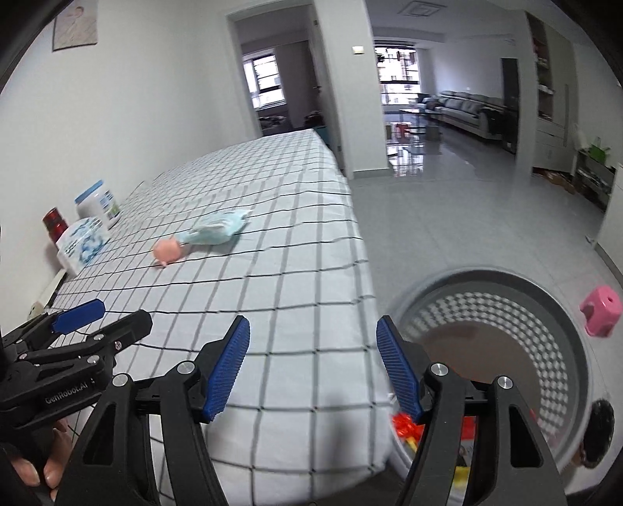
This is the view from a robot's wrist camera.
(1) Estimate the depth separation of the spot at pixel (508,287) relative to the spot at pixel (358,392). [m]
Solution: 0.077 m
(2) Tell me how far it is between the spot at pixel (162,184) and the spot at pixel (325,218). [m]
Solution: 0.791 m
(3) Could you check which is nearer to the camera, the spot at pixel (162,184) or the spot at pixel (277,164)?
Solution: The spot at pixel (277,164)
